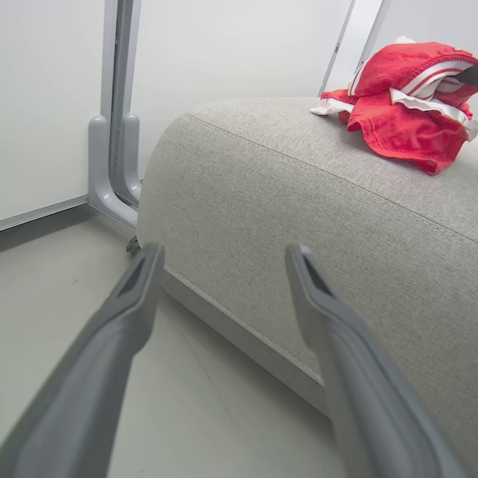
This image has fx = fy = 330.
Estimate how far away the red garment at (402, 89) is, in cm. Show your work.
True span ≈ 14.8 cm
Opposite edges: (363, 64), (473, 136)
Span in the image = √((473 − 363)² + (136 − 64)²) = 131 px
Distance = focal length × true span / span in the image = 330 × 14.8 / 131 = 37.3 cm
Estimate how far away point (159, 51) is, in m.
0.654
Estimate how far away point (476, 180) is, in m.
0.329
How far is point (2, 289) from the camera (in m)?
0.525
